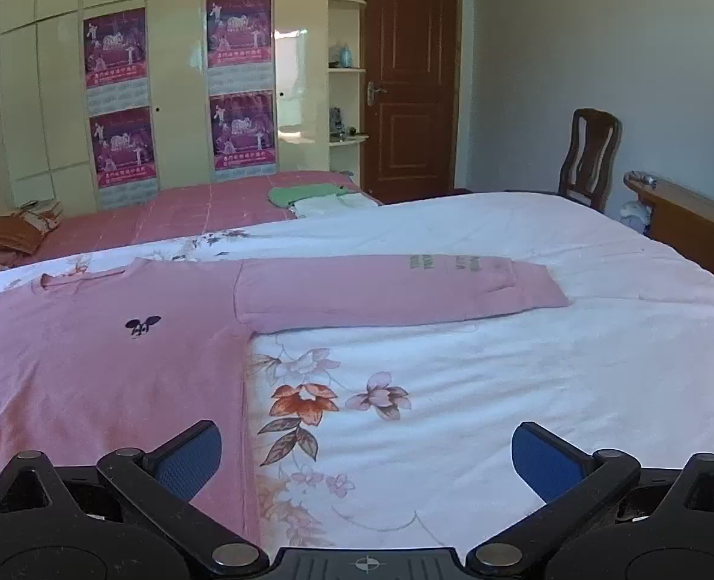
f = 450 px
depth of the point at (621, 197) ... 2.08 meters.
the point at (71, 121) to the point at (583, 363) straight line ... 2.75 meters.
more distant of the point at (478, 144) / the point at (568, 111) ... The point at (478, 144).
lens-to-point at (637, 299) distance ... 0.50 meters.
